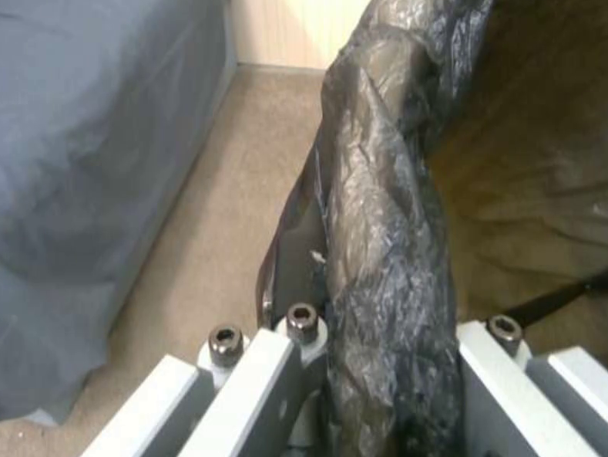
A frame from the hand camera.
What depth does the camera see pixel [41, 448] at? Measure in cm. Answer in a sentence.
Pixel [41, 448] lies at roughly 51.5cm from the camera.
Would you say pixel [33, 90] sits under 88cm away from the camera? Reply YES or NO.
YES
I want to know how far pixel [168, 5] is from pixel [133, 236]. Measure in cm. Answer in a sentence.
The vector from pixel [168, 5] to pixel [133, 236] has a length of 28.6cm.
what depth is pixel [157, 170] at
Measure in cm. Answer in a sentence.
Pixel [157, 170] appears at a camera distance of 59.3cm.
